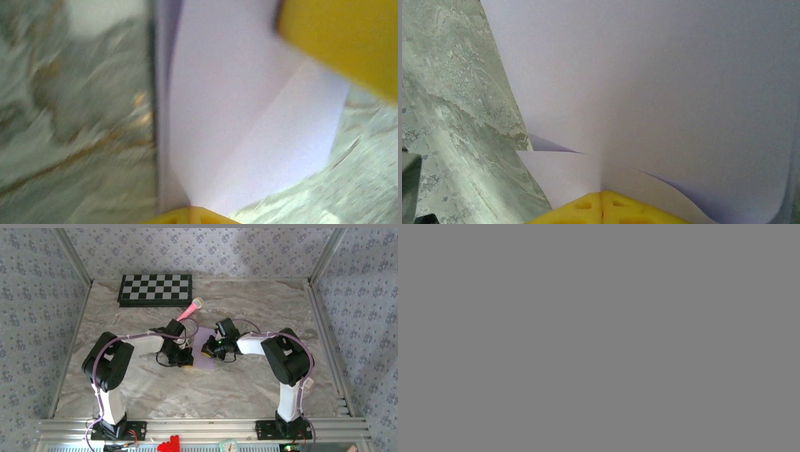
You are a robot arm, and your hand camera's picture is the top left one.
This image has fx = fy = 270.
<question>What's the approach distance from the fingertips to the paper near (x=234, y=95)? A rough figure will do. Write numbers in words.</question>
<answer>one centimetre</answer>
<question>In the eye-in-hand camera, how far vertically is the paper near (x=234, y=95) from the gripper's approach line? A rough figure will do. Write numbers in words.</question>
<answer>four centimetres up</answer>
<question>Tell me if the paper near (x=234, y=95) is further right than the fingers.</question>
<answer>yes</answer>
